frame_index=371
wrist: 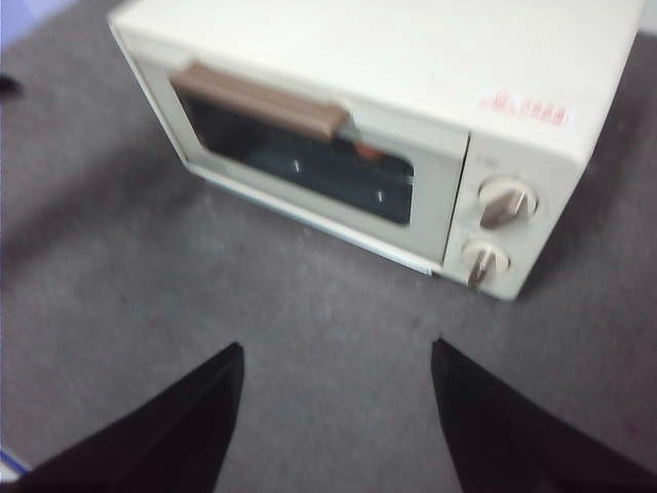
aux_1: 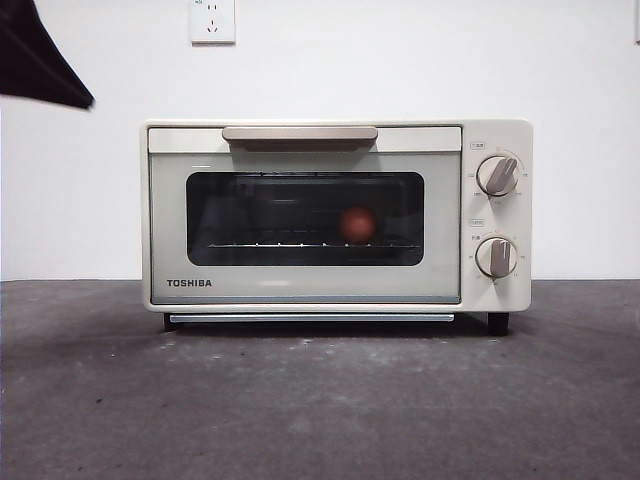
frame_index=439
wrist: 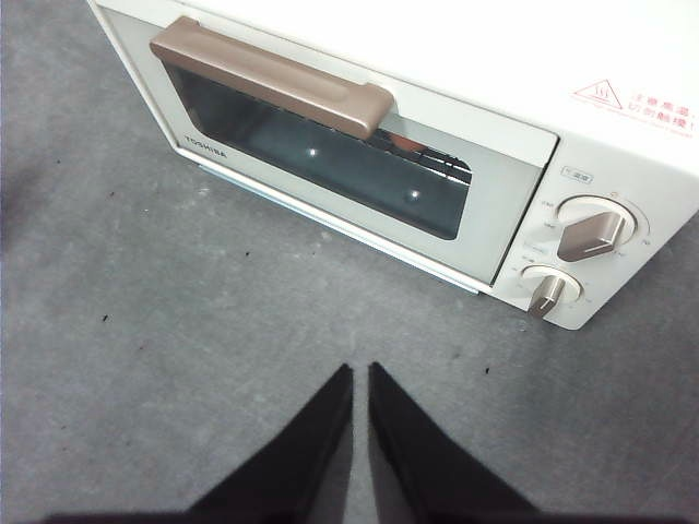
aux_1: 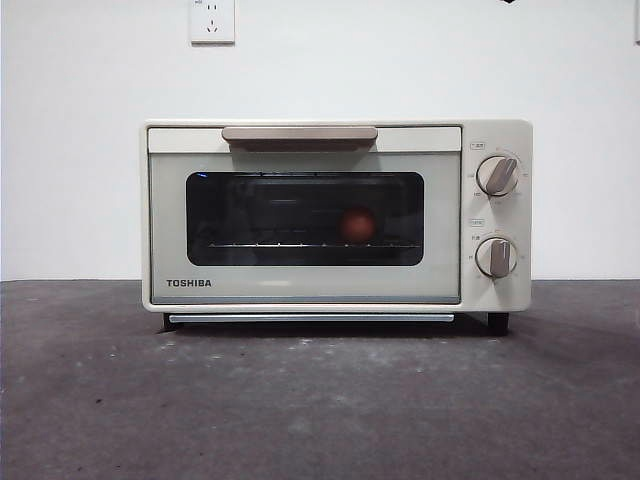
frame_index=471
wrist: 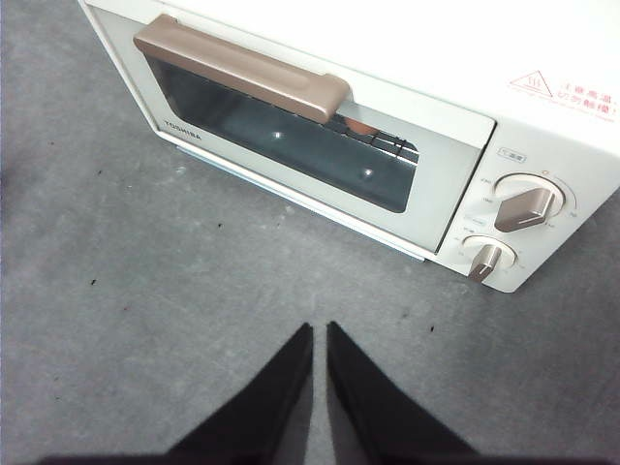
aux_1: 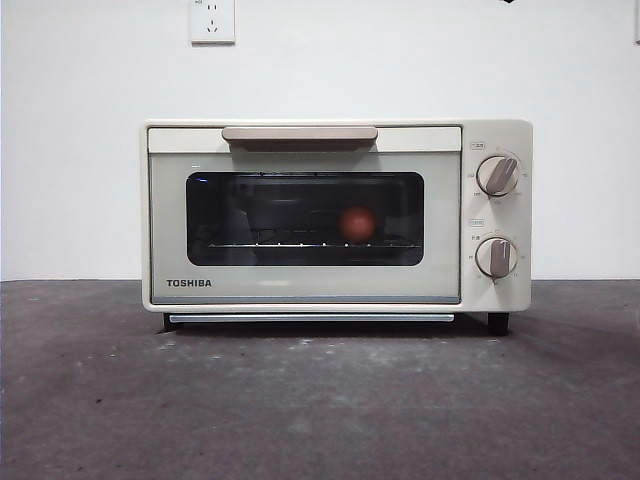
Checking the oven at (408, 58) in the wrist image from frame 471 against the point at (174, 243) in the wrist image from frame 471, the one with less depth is the oven at (408, 58) in the wrist image from frame 471.
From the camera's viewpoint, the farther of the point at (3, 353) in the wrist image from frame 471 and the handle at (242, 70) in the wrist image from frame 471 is the point at (3, 353) in the wrist image from frame 471.
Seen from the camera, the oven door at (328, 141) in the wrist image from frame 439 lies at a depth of 0.435 meters.
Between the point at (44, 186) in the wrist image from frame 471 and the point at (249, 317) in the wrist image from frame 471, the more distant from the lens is the point at (44, 186) in the wrist image from frame 471.
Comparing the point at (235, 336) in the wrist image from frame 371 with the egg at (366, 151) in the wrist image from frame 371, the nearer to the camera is the egg at (366, 151) in the wrist image from frame 371.
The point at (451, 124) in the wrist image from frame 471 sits 0.231 meters from the camera.
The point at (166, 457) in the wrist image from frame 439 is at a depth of 0.348 meters.
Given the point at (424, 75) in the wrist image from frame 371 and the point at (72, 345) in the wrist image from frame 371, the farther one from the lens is the point at (72, 345) in the wrist image from frame 371.
